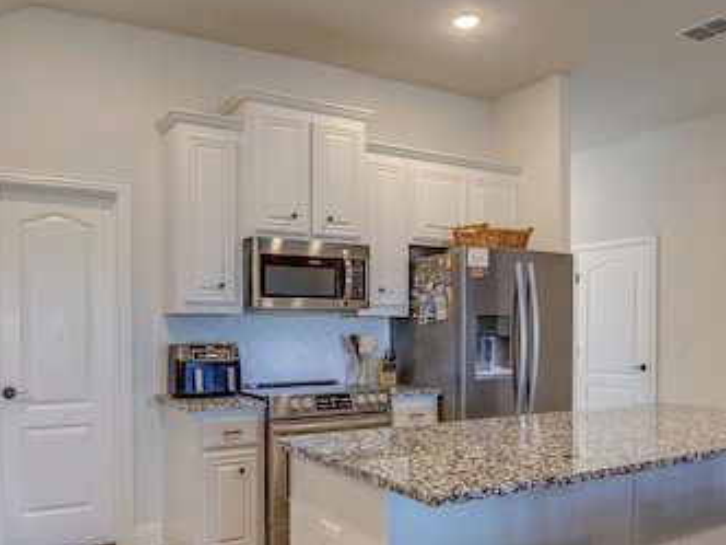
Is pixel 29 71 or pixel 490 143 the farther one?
pixel 490 143

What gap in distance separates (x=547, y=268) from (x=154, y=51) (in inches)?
108

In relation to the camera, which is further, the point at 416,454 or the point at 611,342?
the point at 611,342

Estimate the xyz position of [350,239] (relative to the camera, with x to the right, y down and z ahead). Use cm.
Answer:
(-8, -20, 428)

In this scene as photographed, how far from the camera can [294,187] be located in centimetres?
405

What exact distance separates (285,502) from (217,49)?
2.75 m

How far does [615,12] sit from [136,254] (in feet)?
9.84

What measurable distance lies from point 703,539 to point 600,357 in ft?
12.8

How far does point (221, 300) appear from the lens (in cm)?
388

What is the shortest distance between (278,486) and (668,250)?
396 centimetres

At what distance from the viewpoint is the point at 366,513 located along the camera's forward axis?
1950 millimetres

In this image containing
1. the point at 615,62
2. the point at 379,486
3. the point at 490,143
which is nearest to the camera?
the point at 379,486

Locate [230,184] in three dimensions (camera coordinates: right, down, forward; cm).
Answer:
(-75, -49, 390)

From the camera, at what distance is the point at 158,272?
13.2 ft

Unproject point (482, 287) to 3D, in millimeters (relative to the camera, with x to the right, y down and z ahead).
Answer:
(714, 98, 4190)

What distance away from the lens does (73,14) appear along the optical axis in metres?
3.90

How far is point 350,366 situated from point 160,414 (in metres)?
1.28

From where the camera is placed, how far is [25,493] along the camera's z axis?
3666 millimetres

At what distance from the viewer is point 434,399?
4.18 metres

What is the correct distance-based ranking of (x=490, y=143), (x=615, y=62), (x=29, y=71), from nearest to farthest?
(x=29, y=71) → (x=615, y=62) → (x=490, y=143)

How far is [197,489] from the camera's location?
11.4 feet

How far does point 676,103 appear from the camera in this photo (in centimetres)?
538

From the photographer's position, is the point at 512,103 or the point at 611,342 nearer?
the point at 512,103
